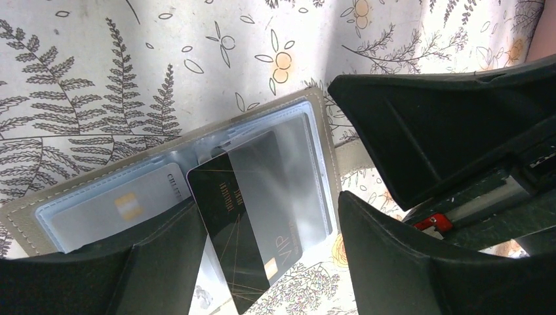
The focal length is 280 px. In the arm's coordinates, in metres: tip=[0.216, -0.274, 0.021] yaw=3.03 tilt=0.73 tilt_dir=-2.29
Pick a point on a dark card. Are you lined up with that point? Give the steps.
Dark card: pixel (246, 217)
Where the gripper would land if lowered vertically: (267, 189)
Error right in the image ≈ -0.015 m
Error up in the image ≈ -0.011 m
Image right, in the arm's axes = (cos(yaw), sin(yaw)) = (cos(3.03), sin(3.03)) = (-0.994, 0.111)
Image up, in the arm's axes = (-sin(yaw), cos(yaw)) = (-0.111, -0.994)
Move = error right × image right + error up × image up = -0.015 × (-0.994, 0.111) + (-0.011) × (-0.111, -0.994) = (0.016, 0.009) m
Target = tip + move = (0.216, -0.274) + (0.016, 0.009) = (0.232, -0.265) m
Distance to move = √(0.016² + 0.009²) = 0.018 m
Lined up (within 0.02 m)? 0.018 < 0.02, so yes
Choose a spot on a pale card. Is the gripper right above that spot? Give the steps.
Pale card: pixel (125, 207)
Where the gripper would land if lowered vertically: (267, 189)
Error right in the image ≈ -0.071 m
Error up in the image ≈ 0.002 m
Image right, in the arm's axes = (cos(yaw), sin(yaw)) = (cos(3.03), sin(3.03)) = (-0.994, 0.111)
Image up, in the arm's axes = (-sin(yaw), cos(yaw)) = (-0.111, -0.994)
Move = error right × image right + error up × image up = -0.071 × (-0.994, 0.111) + 0.002 × (-0.111, -0.994) = (0.070, -0.010) m
Target = tip + move = (0.216, -0.274) + (0.070, -0.010) = (0.286, -0.284) m
Distance to move = √(0.070² + (-0.010)²) = 0.071 m
Lined up (within 0.02 m)? 0.071 ≥ 0.02, so no
